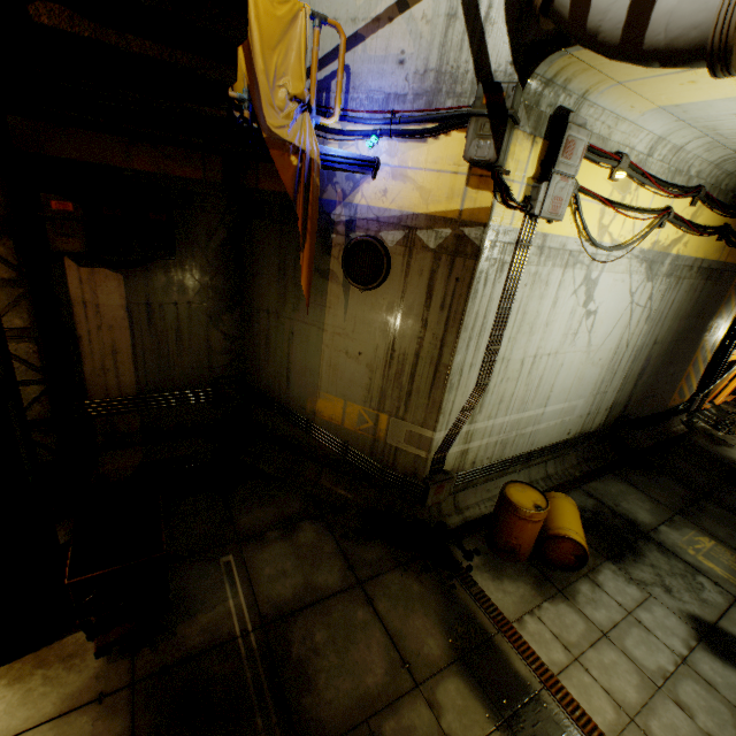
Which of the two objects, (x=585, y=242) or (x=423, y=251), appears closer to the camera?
(x=423, y=251)

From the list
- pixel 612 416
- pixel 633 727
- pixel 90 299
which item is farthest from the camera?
pixel 612 416

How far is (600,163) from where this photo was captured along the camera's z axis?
18.1 feet

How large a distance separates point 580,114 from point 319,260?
4.15 m

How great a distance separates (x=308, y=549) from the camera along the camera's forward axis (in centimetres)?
618

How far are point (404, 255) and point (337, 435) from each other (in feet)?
11.7

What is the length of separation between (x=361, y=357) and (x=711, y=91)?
5555 mm

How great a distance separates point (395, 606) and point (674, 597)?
4951 millimetres

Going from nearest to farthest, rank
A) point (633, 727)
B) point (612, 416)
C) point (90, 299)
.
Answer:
point (633, 727)
point (90, 299)
point (612, 416)

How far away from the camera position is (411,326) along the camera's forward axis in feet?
19.1

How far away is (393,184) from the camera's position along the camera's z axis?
5.26 meters

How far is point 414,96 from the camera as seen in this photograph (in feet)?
15.8

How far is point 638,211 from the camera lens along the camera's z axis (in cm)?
628

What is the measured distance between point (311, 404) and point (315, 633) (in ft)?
11.9

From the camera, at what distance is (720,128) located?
548 centimetres

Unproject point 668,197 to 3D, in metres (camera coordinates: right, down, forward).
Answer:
(5.49, -3.12, 6.72)

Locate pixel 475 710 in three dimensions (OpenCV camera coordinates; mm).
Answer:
(1301, 4140, 4453)

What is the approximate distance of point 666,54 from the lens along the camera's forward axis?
2.69 m

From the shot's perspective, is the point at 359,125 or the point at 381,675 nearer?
the point at 381,675

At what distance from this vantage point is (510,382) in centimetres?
670

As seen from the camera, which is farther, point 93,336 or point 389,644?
point 93,336

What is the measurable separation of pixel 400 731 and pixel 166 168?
8.19m

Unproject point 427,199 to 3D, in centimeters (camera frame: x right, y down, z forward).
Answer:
(83, -235, 514)
